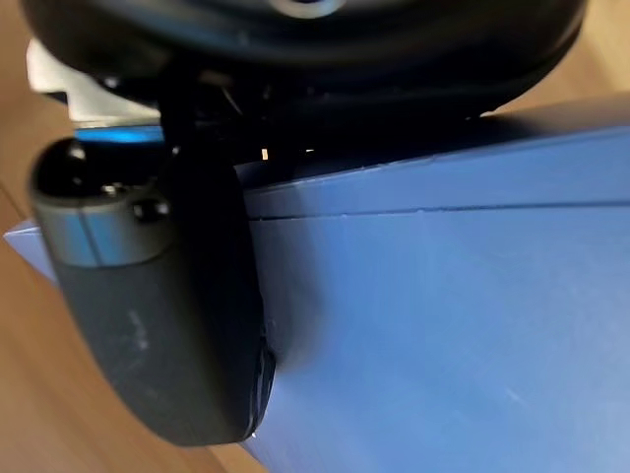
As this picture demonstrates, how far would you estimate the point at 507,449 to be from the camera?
66 mm

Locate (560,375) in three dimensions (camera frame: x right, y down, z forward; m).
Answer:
(0.041, 0.023, 0.050)

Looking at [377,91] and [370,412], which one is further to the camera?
[370,412]

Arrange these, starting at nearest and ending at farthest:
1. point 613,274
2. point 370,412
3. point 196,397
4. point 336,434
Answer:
point 613,274 < point 196,397 < point 370,412 < point 336,434

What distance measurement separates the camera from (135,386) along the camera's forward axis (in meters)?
0.06

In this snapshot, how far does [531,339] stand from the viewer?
1.93 inches

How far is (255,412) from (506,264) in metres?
0.07

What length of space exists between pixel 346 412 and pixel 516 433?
0.05 meters

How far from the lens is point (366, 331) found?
0.07m

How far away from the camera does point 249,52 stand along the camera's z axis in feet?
0.14

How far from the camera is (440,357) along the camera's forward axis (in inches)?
2.44

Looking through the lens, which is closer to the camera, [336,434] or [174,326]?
[174,326]

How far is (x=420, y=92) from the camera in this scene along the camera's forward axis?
0.05m

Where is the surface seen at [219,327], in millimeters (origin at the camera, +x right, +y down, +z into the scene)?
(-21, 18, 62)

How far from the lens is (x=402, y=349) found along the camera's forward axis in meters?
0.07

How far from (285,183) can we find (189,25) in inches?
1.19

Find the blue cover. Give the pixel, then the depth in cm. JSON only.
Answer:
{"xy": [442, 296], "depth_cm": 5.4}

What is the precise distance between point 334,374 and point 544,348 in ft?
0.19
